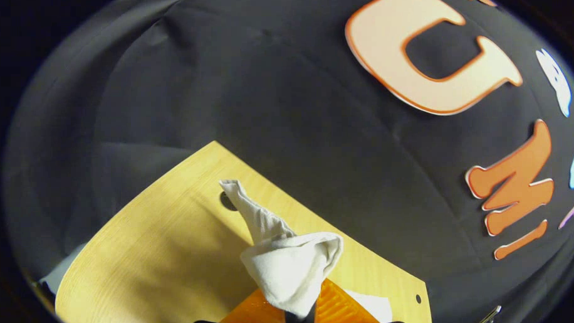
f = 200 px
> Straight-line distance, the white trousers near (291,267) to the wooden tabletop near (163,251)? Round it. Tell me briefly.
Best guess: 10 inches.
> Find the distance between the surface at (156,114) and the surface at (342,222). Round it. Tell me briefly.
24 inches
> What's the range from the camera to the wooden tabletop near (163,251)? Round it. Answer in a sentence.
The camera is 10 inches from the wooden tabletop near (163,251).
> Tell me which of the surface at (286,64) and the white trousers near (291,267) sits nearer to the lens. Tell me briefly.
Should be the white trousers near (291,267).
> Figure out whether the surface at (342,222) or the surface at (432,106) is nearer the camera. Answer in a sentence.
It's the surface at (432,106).
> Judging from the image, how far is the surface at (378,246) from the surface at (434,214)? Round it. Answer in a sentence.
It's about 10 inches.
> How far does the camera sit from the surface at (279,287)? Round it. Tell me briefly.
4 inches from the camera.
